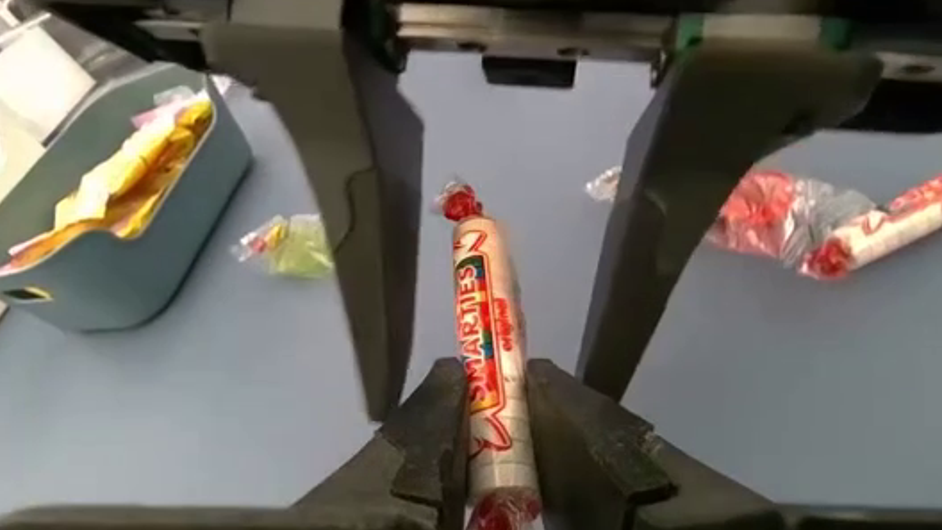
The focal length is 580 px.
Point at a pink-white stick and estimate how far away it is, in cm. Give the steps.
Location: (489, 372)
Opposite edges: (464, 371), (525, 366)
Span in pixels = √((525 − 464)² + (371 − 366)²) = 61 px
Real span ≈ 1.1 cm
Depth = focal length × real span / span in pixels = 580 × 1.1 / 61 = 10.5 cm
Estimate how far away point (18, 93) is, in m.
0.481
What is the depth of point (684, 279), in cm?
17.8
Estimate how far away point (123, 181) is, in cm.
27.3
